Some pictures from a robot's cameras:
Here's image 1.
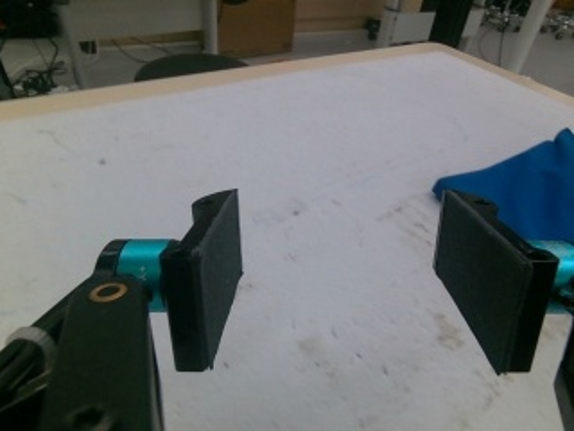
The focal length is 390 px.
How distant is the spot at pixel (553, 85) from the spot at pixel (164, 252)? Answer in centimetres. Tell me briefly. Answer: 308.0 cm or so.
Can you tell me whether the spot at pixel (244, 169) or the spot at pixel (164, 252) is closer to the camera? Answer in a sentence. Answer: The spot at pixel (164, 252) is closer to the camera.
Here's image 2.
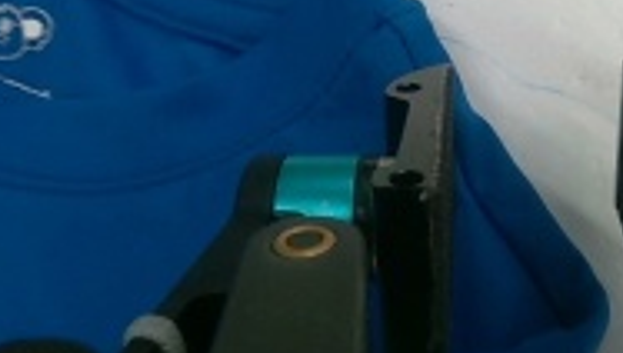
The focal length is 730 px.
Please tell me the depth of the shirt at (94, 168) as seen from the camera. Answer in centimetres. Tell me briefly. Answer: Roughly 13.0 cm from the viewpoint.
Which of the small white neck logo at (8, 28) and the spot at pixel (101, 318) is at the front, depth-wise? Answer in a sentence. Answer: The spot at pixel (101, 318) is the nearer one.
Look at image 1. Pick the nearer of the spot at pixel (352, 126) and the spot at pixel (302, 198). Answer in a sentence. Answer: The spot at pixel (302, 198) is nearer.
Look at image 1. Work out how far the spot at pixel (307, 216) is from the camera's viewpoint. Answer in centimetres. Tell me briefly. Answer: Estimated at 26.7 cm.
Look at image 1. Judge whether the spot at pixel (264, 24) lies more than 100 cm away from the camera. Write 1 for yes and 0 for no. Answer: 1
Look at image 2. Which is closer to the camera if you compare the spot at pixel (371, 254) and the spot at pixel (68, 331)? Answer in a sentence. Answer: The spot at pixel (371, 254) is nearer.
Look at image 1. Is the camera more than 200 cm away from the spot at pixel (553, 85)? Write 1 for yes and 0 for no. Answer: 1
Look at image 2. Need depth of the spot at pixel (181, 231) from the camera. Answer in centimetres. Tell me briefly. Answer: Looks like 12.2 cm.
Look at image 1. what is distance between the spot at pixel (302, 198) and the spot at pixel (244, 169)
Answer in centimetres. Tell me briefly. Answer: Around 5.3 cm, point to point.
